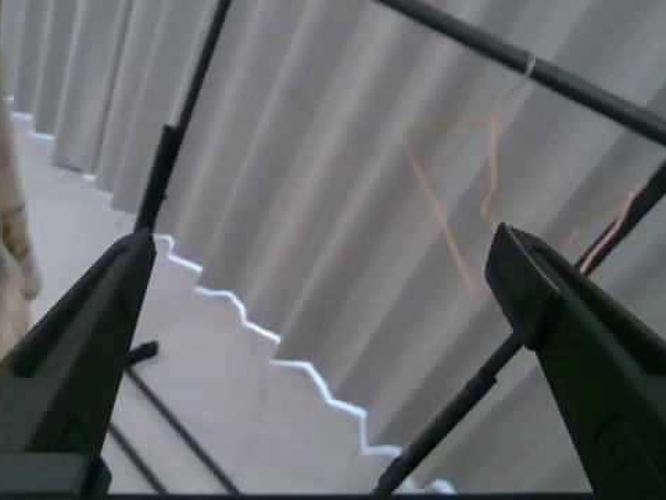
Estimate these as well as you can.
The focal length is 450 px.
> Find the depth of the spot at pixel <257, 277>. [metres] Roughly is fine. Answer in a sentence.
The range from the camera to the spot at pixel <257, 277> is 1.61 m.
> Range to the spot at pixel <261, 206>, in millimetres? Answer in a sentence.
The camera sees the spot at pixel <261, 206> at a depth of 1542 mm.
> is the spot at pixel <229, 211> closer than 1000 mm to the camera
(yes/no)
No.
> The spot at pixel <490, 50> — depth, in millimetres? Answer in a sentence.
Seen from the camera, the spot at pixel <490, 50> lies at a depth of 590 mm.
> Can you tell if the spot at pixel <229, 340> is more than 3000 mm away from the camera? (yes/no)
No.
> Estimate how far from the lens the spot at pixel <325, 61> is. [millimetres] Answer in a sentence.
The spot at pixel <325, 61> appears at a camera distance of 1328 mm.
